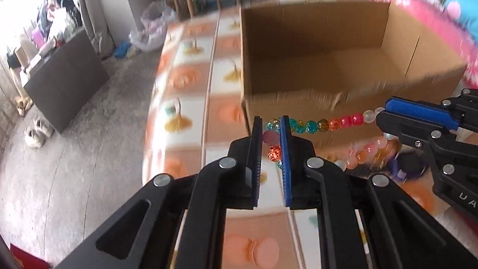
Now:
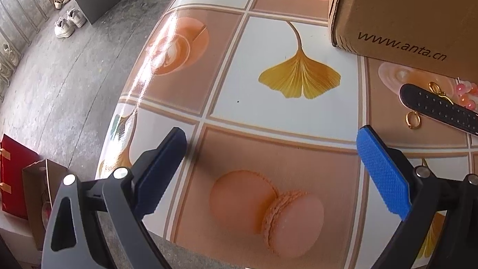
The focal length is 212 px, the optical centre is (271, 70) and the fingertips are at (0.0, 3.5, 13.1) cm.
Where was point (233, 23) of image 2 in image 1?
[197, 156]
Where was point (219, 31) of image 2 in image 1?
[190, 164]
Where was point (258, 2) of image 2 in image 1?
[208, 136]
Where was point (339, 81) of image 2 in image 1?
[267, 179]
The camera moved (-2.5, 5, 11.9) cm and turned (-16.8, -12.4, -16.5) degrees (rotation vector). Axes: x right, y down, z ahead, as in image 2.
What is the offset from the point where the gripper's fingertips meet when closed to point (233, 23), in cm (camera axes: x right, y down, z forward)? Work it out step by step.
Match in image 1: (197, 156)
Lens distortion: too large to triangulate
Estimated depth ≈ 16.8 cm
Right of the camera ≈ -3.1 cm
Down from the camera ≈ -3.9 cm
From the fingertips = (right, down, depth) - fingertips = (-3.1, -3.9, 16.8) - (0.0, 3.5, 13.1) = (-3.1, -7.4, 3.7) cm
Between the fingers? no
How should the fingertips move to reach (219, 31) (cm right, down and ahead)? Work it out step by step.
Match in image 1: (190, 164)
Lens distortion: too large to triangulate
Estimated depth ≈ 16.2 cm
Right of the camera ≈ -4.2 cm
Down from the camera ≈ -3.1 cm
From the fingertips = (right, down, depth) - fingertips = (-4.2, -3.1, 16.2) - (0.0, 3.5, 13.1) = (-4.2, -6.6, 3.1) cm
Between the fingers? no
